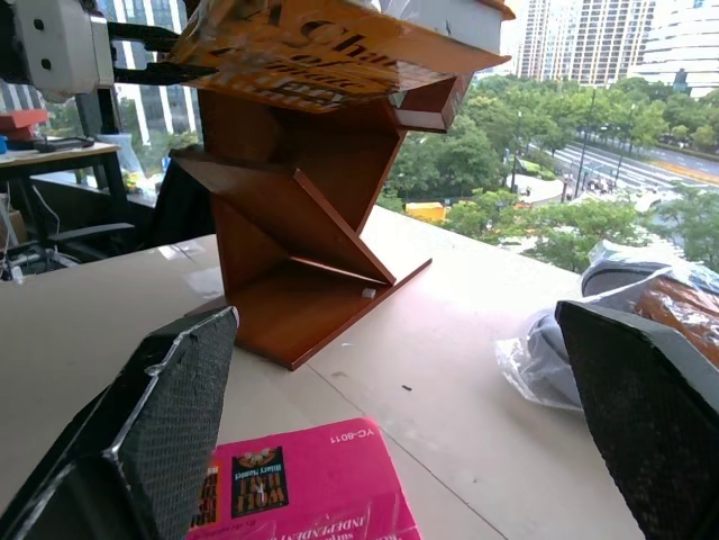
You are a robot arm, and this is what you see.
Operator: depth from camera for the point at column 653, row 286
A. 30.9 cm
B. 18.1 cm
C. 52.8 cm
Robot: A
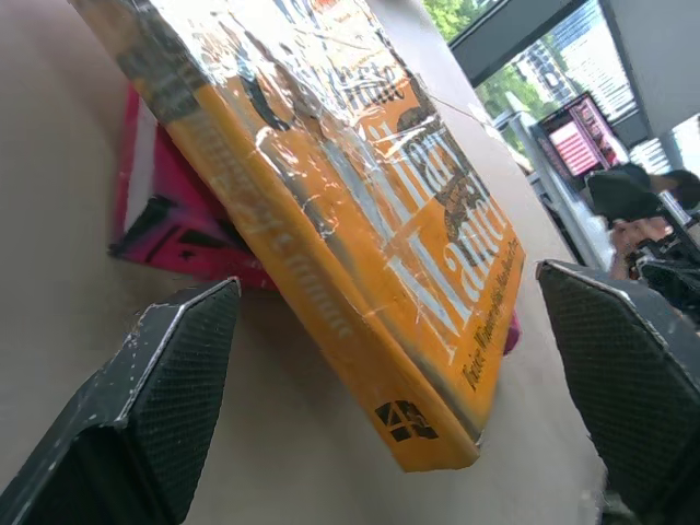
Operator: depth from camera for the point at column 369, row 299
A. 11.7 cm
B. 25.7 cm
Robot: A
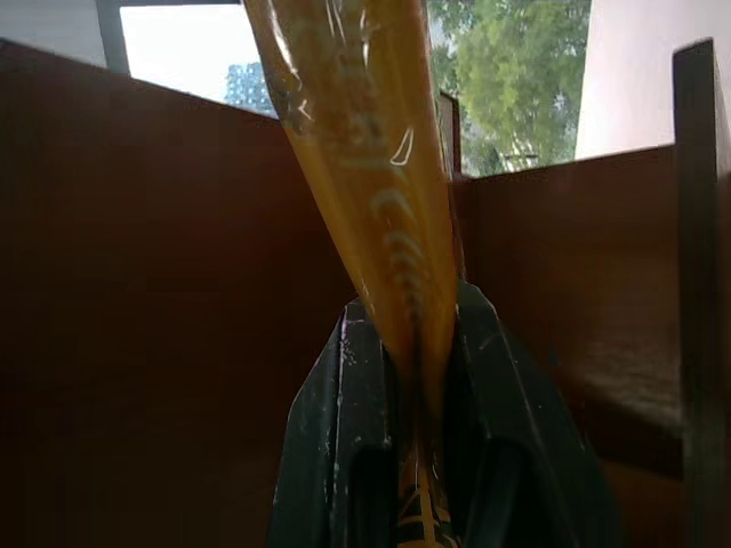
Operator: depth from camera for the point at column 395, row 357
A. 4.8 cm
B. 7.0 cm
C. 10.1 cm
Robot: B
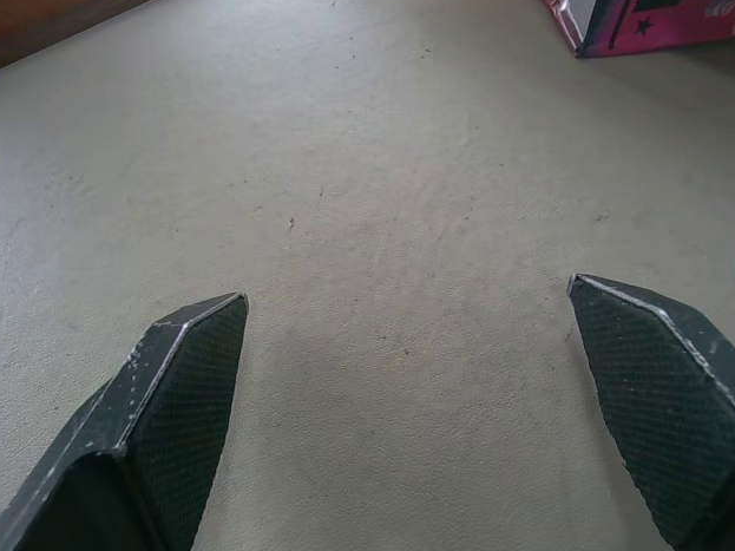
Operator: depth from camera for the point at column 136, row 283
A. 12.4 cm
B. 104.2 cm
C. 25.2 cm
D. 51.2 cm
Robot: A
